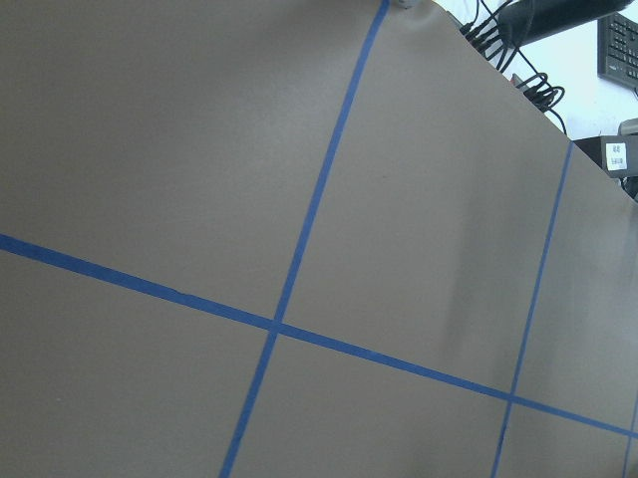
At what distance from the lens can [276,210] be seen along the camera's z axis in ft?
1.402

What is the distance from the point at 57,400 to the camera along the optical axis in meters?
0.330

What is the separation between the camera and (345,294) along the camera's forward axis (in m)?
0.474

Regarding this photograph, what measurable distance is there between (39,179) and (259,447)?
0.945 ft

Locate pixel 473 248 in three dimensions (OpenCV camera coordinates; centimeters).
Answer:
(19.4, 1.0, 58.5)

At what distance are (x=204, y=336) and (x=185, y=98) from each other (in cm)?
19.8

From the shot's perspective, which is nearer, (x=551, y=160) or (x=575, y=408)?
(x=551, y=160)

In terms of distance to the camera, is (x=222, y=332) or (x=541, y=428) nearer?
(x=222, y=332)

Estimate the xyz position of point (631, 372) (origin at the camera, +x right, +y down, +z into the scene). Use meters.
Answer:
(0.570, 0.241, 0.840)

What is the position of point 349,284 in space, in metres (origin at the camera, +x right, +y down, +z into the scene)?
(0.031, 0.045, 0.476)

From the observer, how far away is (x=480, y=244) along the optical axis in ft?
1.947

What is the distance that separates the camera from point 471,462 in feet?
1.934

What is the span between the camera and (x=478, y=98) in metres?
0.585

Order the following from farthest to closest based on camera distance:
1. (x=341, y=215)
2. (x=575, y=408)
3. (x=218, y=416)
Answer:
(x=575, y=408), (x=341, y=215), (x=218, y=416)

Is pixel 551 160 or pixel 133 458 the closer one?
pixel 133 458

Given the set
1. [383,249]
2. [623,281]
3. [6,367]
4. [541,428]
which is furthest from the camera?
[623,281]

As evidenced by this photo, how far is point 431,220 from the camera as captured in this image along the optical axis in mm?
542

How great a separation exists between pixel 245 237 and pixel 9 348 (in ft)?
0.626

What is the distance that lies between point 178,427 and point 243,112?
273 millimetres

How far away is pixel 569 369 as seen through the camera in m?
0.719

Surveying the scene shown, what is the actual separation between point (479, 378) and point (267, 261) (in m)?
0.347

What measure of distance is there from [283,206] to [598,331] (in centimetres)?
63.0

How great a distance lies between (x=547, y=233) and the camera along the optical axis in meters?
0.679
